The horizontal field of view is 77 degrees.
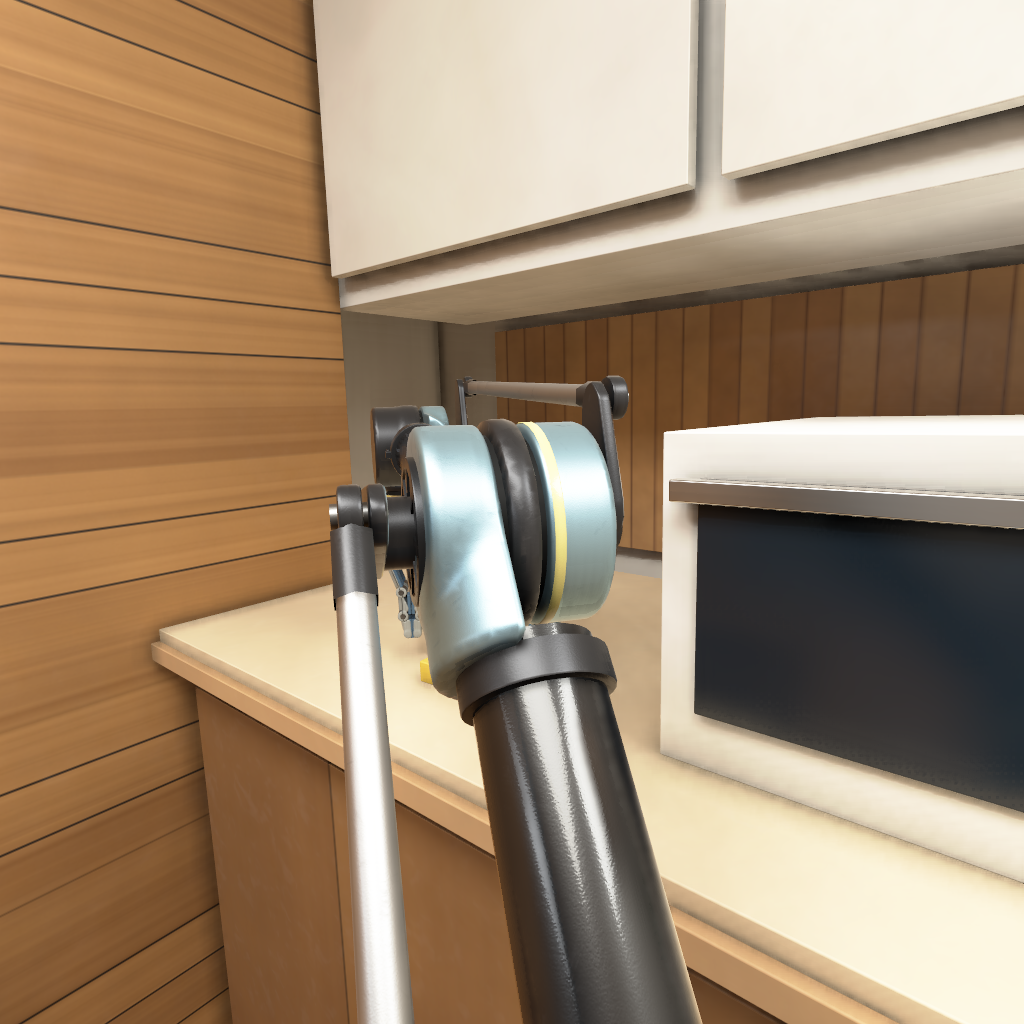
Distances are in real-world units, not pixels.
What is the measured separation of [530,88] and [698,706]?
823 mm

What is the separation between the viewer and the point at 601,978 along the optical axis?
0.729ft

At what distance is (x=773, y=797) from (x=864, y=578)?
220 mm

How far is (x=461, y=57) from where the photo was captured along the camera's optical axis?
3.091ft

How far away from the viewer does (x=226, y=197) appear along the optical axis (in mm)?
1082

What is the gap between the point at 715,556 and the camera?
0.559 meters

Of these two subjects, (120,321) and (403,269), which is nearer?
(120,321)

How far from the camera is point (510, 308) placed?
1.328 metres

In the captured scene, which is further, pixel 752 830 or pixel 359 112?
pixel 359 112

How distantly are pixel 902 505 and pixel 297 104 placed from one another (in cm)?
122.5

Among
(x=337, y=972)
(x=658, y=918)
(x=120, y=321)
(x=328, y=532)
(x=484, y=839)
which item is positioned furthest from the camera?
(x=328, y=532)

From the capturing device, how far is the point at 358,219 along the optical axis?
3.743 feet

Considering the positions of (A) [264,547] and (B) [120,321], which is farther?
(A) [264,547]

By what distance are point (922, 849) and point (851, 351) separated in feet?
2.885

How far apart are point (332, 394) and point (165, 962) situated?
105.8 centimetres

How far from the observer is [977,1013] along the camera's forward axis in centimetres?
36.2

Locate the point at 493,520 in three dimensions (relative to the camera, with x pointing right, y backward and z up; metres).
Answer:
(-0.009, -0.302, -0.004)

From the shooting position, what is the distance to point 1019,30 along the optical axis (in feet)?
1.806

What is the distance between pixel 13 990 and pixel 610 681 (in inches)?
46.83

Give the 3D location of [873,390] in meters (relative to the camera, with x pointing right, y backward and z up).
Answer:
(0.629, -1.112, 0.211)

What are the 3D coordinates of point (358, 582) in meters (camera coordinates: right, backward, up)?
(-0.057, -0.238, -0.026)

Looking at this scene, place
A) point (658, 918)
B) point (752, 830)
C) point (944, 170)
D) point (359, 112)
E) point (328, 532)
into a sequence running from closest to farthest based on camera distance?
point (658, 918)
point (752, 830)
point (944, 170)
point (359, 112)
point (328, 532)

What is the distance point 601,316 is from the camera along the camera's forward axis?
4.865ft
